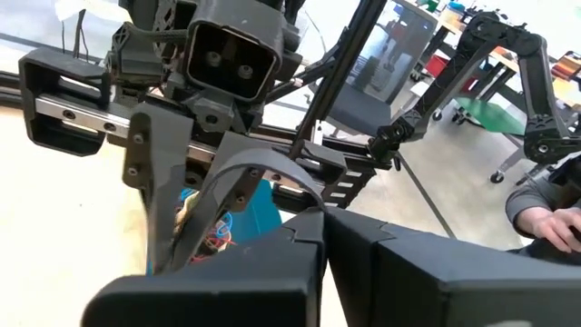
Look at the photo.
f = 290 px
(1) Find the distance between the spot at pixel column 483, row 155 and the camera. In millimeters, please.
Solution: about 3606 millimeters
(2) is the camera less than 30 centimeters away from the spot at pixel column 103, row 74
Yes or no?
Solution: yes
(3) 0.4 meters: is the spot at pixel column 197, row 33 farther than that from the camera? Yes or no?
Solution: no
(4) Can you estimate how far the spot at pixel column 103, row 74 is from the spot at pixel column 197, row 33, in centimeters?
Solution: about 5.3 centimeters
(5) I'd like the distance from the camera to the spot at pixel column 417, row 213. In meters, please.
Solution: about 2.176 meters
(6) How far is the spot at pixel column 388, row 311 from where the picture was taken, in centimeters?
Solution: about 5.7 centimeters
